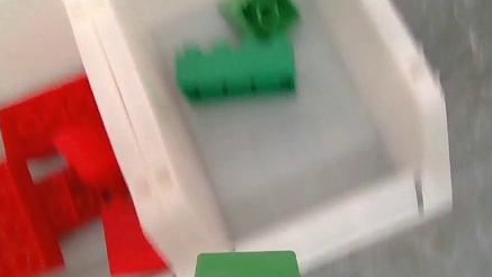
Which side edge, right or left, could the small red studded plastic brick @ (x=12, y=237) reach only after the longer sideways trip?
A) left
B) right

B

Suppose the frame were flipped horizontally; would the block @ (x=255, y=68) then be leftward of the small red studded plastic brick @ (x=12, y=237)?
A) yes
B) no

A

